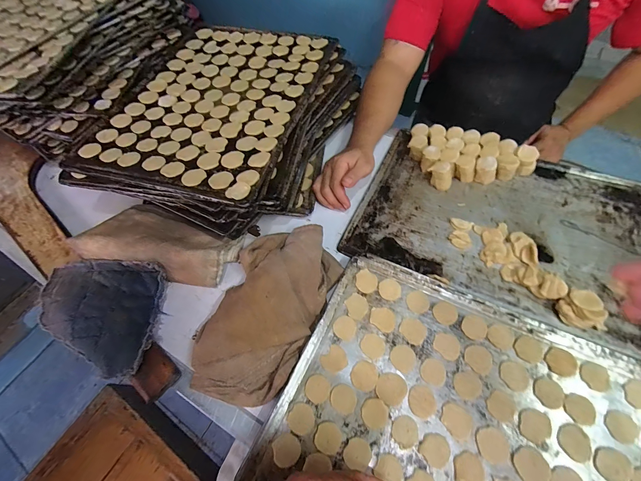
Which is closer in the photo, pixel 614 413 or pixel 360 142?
pixel 614 413

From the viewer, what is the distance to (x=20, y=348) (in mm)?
1049

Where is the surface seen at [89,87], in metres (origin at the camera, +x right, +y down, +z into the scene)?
(-0.456, -0.303, 0.559)

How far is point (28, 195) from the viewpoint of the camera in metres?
0.55

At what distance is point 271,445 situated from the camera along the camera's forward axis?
1.036 feet

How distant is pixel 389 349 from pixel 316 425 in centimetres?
12.5

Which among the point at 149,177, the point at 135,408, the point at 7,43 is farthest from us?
the point at 135,408

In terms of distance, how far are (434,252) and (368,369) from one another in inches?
8.37

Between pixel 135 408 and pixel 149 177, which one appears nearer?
pixel 149 177

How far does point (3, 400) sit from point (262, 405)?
1.40 m

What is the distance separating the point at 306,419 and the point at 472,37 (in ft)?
2.58

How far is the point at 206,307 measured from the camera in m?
0.43

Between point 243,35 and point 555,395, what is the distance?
0.82 m

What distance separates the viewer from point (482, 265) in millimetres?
437

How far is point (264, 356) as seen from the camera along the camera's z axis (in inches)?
14.50

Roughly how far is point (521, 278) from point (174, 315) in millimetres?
516

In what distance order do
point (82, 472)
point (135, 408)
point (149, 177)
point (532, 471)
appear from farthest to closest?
point (135, 408) > point (82, 472) > point (149, 177) > point (532, 471)

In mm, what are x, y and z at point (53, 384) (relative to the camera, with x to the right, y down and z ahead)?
(-1099, 595, 1166)

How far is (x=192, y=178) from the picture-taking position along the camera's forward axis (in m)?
0.40

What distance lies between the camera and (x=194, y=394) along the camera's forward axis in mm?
362

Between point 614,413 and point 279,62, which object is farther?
point 279,62

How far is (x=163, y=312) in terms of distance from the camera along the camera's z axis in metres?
0.42

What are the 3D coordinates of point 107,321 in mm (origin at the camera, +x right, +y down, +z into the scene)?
(-297, 113, 395)
